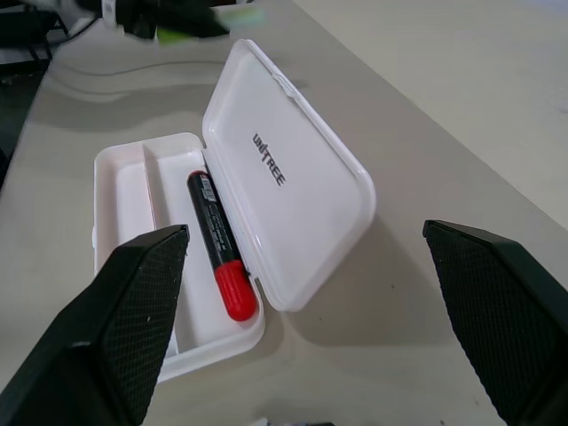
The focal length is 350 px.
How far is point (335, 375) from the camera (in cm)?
17.4
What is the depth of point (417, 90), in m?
0.39
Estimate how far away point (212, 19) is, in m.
0.32
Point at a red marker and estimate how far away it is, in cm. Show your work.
Location: (235, 288)
Edge pixels: (208, 250), (234, 241)
Size in the image = sqrt((234 - 208)**2 + (250 - 241)**2) = 28 px
True size ~ 1.7 cm
Distance = focal length * true size / size in the image = 350 * 1.7 / 28 = 21.2 cm
